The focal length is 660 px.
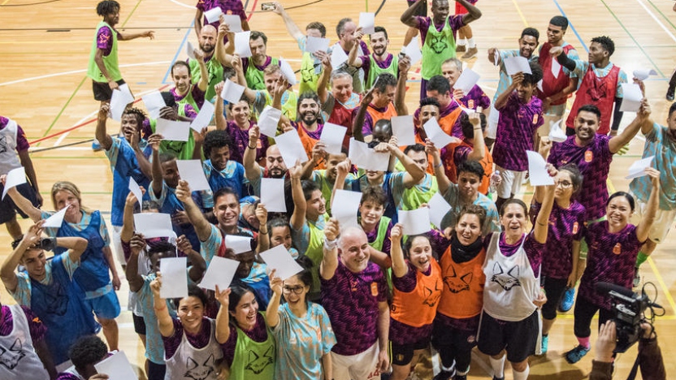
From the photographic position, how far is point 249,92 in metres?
7.10

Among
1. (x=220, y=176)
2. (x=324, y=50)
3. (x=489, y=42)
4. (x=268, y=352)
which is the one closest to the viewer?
(x=268, y=352)

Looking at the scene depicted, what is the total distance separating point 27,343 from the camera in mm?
4481

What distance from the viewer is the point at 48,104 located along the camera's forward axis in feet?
34.6

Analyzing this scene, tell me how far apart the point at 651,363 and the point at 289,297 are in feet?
7.30

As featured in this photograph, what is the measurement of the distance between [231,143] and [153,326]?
6.67 feet

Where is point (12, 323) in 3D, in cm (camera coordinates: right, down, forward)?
(-219, 90, 439)

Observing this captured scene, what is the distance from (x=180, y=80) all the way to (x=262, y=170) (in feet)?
5.69

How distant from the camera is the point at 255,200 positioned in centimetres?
557

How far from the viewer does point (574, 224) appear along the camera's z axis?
5.35m

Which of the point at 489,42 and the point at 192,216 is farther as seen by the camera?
the point at 489,42

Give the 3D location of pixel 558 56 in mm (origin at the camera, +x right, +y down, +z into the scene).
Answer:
(2545, -1543, 7729)

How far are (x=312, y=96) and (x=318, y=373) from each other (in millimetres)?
2835

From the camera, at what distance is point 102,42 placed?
29.1 ft

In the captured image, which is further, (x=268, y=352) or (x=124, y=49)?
(x=124, y=49)

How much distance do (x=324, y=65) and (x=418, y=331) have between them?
318 centimetres

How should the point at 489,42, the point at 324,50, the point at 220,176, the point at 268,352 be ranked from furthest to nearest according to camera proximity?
the point at 489,42 > the point at 324,50 > the point at 220,176 > the point at 268,352

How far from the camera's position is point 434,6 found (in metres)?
8.59

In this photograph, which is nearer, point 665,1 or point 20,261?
point 20,261

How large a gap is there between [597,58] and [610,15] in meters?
6.24

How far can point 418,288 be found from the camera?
4845 millimetres

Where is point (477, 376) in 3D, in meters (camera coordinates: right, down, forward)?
(1.20, 1.61, 5.76)

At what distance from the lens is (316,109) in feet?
20.9
